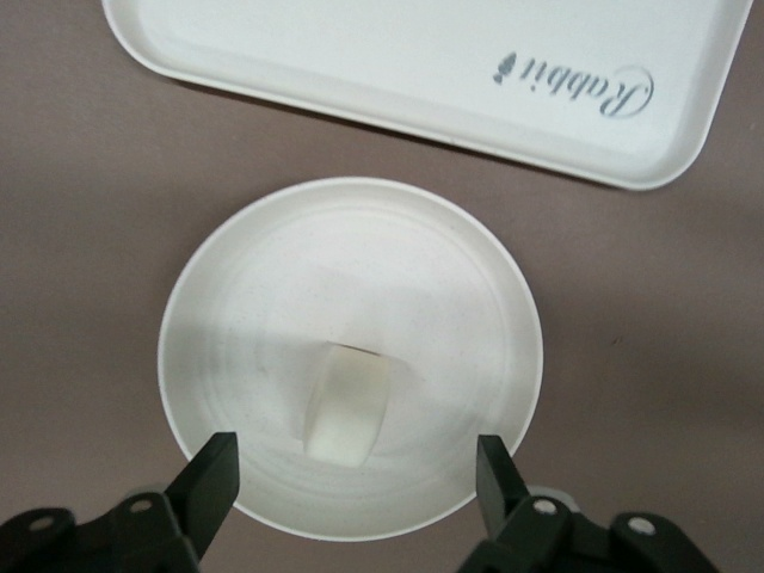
how do i move the hand so it points straight at the bun, left/right and up/down
Give it in mm.

Left: 9 mm and up: 1 mm.

How much left-right adjustment before the fingers are lined up with the plate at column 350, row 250, in mm?

Left: 9 mm.

How far does the hand have to reach forward to get level with the plate, in mm?

88 mm.

Give the along-axis distance from the fingertip plane to the bun. Give it in mm.

63 mm.

